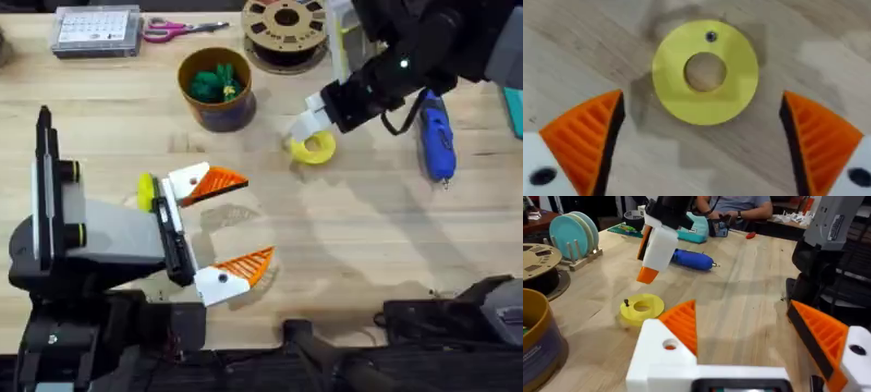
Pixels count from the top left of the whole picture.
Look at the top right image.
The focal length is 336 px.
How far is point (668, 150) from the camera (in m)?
0.313
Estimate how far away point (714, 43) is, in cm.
27.8
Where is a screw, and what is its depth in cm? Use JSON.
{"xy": [712, 36], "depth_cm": 27.6}
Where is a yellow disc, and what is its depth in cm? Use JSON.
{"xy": [705, 72], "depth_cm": 29.6}
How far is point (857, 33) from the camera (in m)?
0.286
